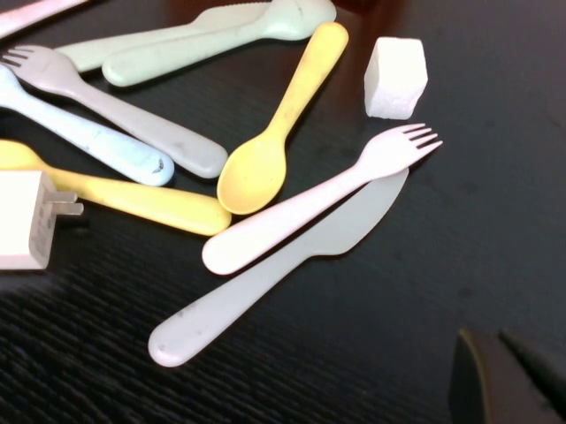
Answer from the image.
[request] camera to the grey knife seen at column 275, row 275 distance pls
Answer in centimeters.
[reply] Approximately 27.3 cm.
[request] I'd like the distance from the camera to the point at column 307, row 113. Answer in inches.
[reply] Approximately 12.9 in.
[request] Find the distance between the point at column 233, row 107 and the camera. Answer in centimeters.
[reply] Approximately 32.4 cm.
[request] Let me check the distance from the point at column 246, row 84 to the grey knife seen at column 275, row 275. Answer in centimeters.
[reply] Approximately 12.9 cm.
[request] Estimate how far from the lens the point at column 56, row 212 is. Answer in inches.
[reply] Approximately 10.9 in.
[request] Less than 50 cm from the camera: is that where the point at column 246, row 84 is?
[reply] Yep.
